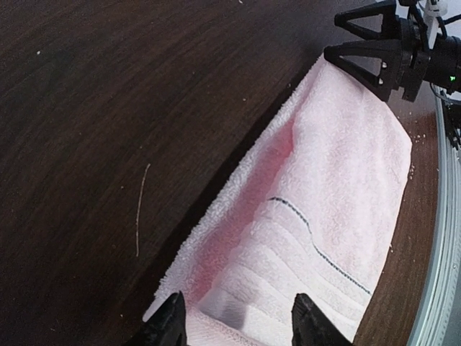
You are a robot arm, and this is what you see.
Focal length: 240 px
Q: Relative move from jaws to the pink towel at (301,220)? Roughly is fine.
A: Right: 39 mm; up: 4 mm; forward: 61 mm
